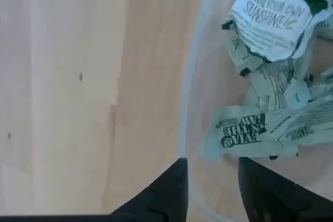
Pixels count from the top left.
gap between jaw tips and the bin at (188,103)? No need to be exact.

6 cm

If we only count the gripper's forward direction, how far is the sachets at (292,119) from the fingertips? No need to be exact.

2 cm

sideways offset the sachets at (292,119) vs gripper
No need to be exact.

right by 5 cm

